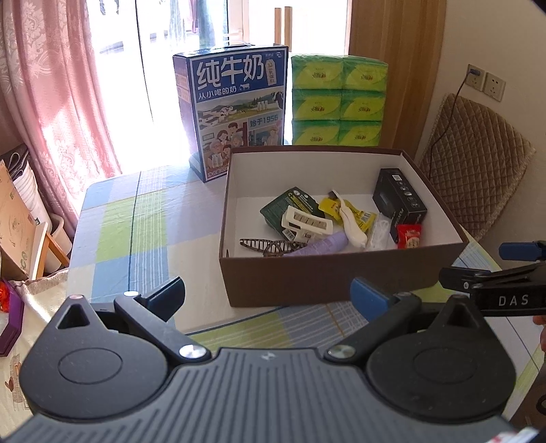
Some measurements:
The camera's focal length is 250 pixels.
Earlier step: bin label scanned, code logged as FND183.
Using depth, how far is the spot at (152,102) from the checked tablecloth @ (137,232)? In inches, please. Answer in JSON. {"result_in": 43.5}
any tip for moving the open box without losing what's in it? Keep it level and support it from both sides so the loose items don't spill out.
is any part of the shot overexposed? Yes, the window area
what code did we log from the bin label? FND183
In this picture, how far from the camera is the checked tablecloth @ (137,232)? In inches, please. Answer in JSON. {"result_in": 17.5}
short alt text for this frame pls Black gripper facing an open box of small items
